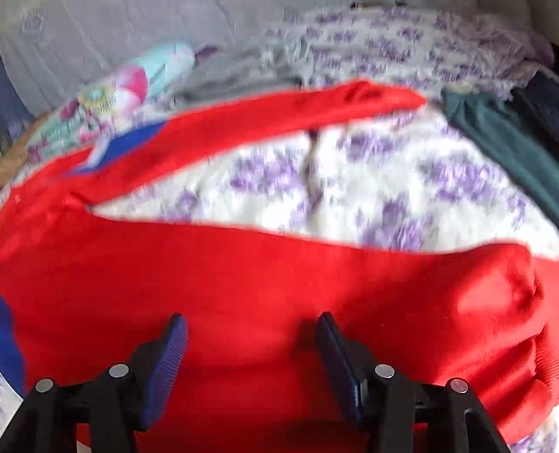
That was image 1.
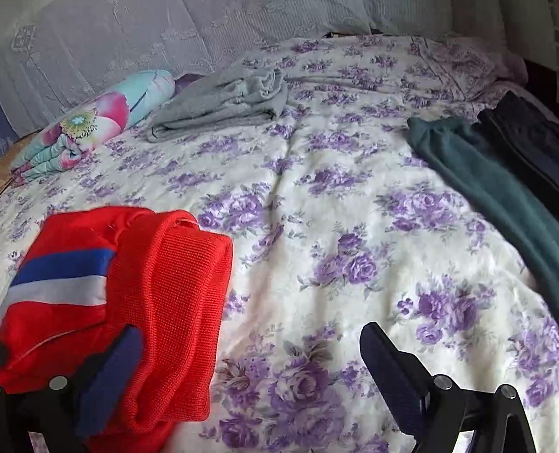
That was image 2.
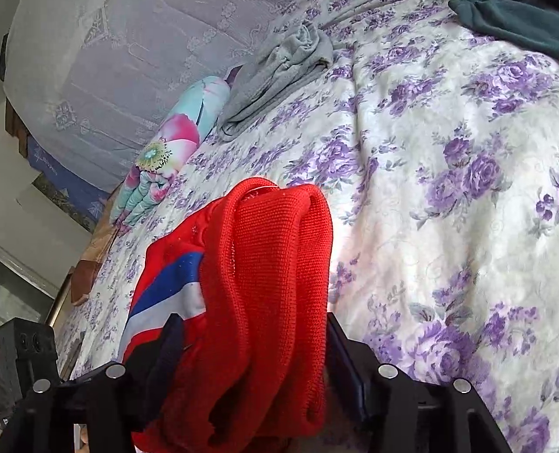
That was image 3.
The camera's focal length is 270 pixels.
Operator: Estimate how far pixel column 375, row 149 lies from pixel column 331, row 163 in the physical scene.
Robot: Roughly 3.7 centimeters.
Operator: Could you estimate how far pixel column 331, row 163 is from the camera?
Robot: Depth: 19.2 centimeters.
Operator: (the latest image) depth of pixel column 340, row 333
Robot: Estimated at 9.0 centimeters.
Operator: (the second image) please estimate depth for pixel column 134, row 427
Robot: Somewhere near 7.5 centimeters.
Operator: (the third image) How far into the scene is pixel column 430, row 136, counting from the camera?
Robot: It's about 13.4 centimeters away.
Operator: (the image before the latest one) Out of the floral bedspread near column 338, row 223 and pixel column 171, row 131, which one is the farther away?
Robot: I think pixel column 171, row 131.
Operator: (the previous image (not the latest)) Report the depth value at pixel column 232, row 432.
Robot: 9.7 centimeters.
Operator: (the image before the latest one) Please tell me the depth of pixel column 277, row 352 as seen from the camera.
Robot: Pixel column 277, row 352 sits about 13.0 centimeters away.
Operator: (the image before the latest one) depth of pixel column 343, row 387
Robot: It's roughly 10.9 centimeters from the lens.
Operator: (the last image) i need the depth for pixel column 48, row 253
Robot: It's 136.1 centimeters away.
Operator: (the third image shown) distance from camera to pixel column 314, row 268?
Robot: It's about 9.7 centimeters away.
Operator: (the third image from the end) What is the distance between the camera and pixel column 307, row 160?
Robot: Around 22.4 centimeters.
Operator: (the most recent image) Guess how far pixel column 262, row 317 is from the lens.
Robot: Looks like 8.9 centimeters.
